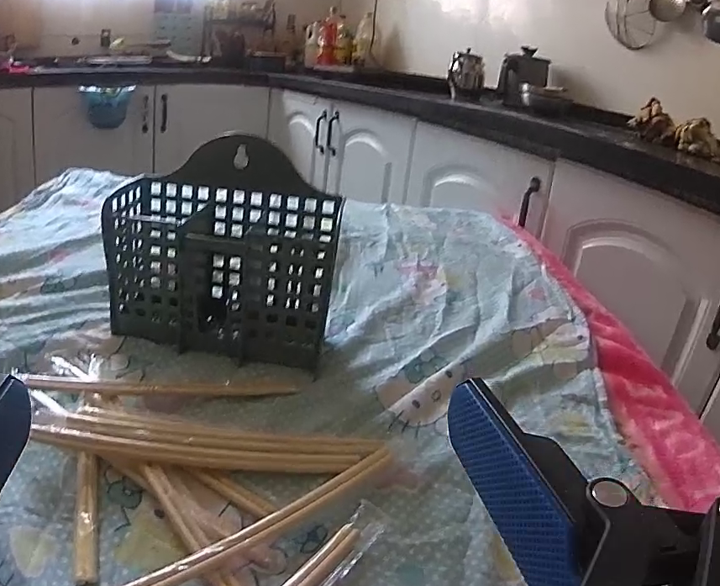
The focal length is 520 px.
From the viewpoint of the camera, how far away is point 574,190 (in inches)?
30.03

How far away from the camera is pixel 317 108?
4.744ft

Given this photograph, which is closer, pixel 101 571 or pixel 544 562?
pixel 544 562

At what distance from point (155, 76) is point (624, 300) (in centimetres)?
147.3

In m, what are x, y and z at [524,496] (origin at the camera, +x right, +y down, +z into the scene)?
(0.031, 0.036, 0.085)

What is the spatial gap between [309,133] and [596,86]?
0.865 meters

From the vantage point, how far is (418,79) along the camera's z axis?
1.403 m

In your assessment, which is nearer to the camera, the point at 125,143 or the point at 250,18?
the point at 125,143

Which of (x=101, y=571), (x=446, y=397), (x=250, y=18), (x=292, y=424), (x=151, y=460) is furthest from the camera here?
(x=250, y=18)

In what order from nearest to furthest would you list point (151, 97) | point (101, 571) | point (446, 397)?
1. point (101, 571)
2. point (446, 397)
3. point (151, 97)

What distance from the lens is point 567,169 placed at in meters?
0.766

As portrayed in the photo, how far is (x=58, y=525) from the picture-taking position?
8.47 inches

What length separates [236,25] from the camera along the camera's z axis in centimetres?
194.6

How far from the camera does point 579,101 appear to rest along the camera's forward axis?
1.278 m

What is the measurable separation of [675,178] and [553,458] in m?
0.659

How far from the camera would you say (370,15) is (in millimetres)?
1889

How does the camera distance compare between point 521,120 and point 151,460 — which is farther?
point 521,120

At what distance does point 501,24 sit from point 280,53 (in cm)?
102.1

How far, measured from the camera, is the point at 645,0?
39.18 inches

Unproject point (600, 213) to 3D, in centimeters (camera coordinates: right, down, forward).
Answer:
(37.6, -11.0, 72.8)

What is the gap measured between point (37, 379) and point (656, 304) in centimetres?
74.3

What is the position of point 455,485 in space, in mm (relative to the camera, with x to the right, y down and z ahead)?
(63, 117, 299)

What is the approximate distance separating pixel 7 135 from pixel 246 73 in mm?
839
